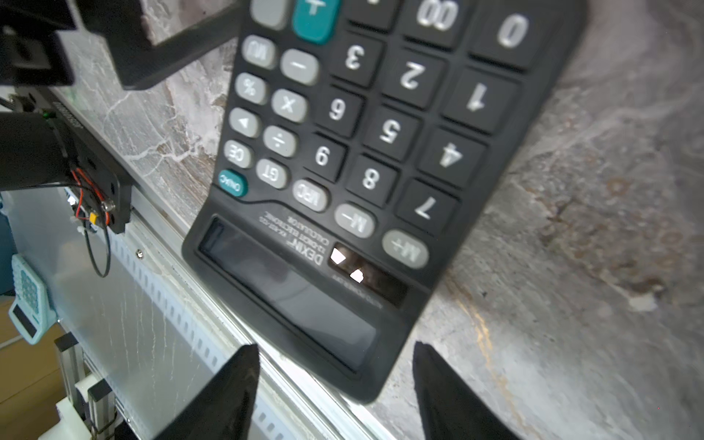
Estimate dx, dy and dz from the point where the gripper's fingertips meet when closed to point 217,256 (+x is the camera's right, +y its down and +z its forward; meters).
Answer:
(-0.056, -0.034, 0.017)

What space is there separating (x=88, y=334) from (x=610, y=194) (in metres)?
0.686

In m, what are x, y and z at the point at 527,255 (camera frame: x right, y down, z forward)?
(0.074, 0.014, 0.096)

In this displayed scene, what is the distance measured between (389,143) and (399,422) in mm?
160

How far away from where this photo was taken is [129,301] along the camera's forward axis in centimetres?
30.4

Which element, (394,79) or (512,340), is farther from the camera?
(512,340)

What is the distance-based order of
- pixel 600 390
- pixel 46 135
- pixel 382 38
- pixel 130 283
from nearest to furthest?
1. pixel 382 38
2. pixel 600 390
3. pixel 46 135
4. pixel 130 283

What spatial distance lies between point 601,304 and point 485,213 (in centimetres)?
4.9

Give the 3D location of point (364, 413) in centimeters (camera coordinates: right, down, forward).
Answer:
(1.8, 12.3, 16.5)

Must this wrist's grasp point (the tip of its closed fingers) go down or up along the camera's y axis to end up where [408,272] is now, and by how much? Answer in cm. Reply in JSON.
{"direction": "up", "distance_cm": 3.2}

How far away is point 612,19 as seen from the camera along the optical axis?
70 millimetres

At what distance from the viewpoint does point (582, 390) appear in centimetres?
10.0

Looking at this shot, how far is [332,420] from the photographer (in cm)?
18.3

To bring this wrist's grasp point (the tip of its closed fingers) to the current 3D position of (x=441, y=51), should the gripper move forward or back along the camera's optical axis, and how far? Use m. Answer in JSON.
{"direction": "back", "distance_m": 0.025}

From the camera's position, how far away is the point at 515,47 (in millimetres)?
64

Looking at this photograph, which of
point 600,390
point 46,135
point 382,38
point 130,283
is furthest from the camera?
point 130,283

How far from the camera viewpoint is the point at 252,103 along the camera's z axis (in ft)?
0.315

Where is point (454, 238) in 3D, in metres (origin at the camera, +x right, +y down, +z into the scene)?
(0.038, 0.007, 0.080)

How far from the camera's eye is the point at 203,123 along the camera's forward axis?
0.159 m

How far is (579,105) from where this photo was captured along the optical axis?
78mm

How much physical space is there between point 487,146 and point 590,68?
0.135 ft

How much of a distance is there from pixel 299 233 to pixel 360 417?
142 millimetres

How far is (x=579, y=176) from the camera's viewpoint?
0.083 m

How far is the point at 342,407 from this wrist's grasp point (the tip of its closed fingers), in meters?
0.108

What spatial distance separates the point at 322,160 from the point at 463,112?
4.7cm

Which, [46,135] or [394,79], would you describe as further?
[46,135]
